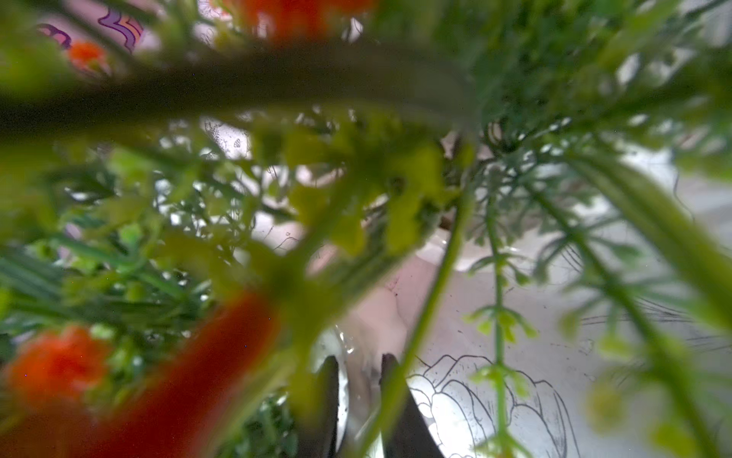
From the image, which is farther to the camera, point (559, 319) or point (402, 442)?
point (559, 319)

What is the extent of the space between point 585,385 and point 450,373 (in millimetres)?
63

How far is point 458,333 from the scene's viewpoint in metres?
0.148

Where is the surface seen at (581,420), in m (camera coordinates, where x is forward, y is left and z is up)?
(0.125, -0.109, -0.089)

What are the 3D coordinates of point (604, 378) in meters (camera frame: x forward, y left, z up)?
(0.125, -0.120, -0.070)

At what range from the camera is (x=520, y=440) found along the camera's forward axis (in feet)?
0.431

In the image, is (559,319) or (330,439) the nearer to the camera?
(330,439)

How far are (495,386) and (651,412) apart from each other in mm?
64

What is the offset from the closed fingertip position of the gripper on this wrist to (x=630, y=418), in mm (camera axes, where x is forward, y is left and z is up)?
(25, -126, -34)

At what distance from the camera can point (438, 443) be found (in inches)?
5.61

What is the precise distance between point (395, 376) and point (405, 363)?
77mm

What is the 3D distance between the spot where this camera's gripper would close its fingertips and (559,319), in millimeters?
112

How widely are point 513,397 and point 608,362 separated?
4.7cm

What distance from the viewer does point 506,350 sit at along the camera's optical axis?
140 millimetres

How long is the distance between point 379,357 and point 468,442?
0.060 meters

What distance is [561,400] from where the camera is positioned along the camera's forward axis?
0.129m

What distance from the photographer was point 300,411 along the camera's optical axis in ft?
0.336

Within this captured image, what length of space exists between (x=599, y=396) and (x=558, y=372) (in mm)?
18

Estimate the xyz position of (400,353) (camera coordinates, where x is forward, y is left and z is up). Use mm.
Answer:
(157, -25, -73)

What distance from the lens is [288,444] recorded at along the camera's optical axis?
0.148 m

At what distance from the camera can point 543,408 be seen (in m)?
0.131

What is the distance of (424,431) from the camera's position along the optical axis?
0.063 metres

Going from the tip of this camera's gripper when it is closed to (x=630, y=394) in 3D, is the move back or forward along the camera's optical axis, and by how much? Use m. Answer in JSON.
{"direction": "forward", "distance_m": 0.026}
